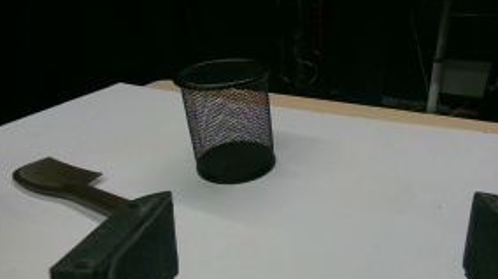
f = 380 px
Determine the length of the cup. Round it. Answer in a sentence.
I'd put the cup at 12 cm.
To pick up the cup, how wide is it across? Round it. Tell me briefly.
roughly 8 cm
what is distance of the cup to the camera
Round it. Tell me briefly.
31 cm or so.
